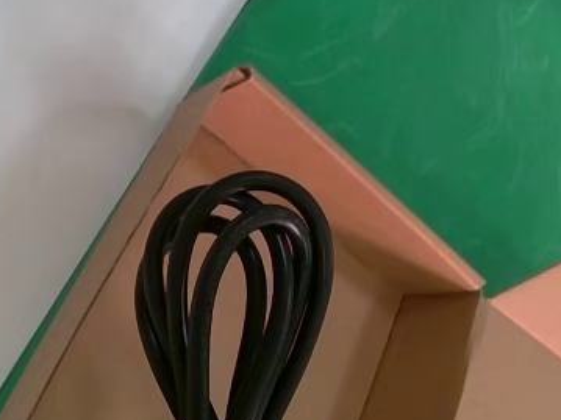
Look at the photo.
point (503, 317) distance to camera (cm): 33
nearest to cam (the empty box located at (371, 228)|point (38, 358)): point (38, 358)
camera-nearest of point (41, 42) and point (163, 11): point (41, 42)
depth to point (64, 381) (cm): 24
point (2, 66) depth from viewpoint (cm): 26
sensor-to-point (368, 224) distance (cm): 31
